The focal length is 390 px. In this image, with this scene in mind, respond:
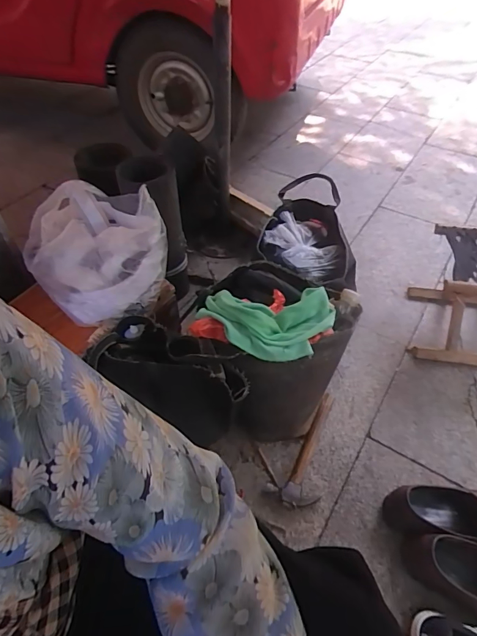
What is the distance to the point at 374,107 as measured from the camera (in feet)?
6.78

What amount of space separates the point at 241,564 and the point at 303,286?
0.62m

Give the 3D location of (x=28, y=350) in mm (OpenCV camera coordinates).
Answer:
(-105, 16, 196)

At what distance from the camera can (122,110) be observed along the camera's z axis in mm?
2030

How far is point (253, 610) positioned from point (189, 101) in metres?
1.72

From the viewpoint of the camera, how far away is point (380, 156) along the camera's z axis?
171.4 cm

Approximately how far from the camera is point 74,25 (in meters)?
1.61

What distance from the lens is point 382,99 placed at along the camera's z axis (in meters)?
2.15

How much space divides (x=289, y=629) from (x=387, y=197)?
4.821 ft

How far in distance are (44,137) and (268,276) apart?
1842mm

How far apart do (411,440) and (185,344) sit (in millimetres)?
537

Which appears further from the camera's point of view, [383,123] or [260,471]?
[383,123]

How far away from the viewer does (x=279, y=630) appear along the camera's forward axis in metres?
0.28

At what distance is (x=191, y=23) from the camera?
138.2cm

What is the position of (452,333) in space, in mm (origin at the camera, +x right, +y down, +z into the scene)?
(543, 40, 994)

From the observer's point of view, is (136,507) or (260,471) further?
(260,471)

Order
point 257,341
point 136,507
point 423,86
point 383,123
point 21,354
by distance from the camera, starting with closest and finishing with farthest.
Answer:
1. point 21,354
2. point 136,507
3. point 257,341
4. point 383,123
5. point 423,86

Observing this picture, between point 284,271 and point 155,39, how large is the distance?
1262mm

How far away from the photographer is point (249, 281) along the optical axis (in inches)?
33.53

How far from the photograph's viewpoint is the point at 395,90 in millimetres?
2208

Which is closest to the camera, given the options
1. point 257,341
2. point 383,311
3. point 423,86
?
point 257,341

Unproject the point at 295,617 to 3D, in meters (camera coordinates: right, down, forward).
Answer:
(0.043, 0.230, 0.300)

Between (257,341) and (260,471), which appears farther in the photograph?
(260,471)
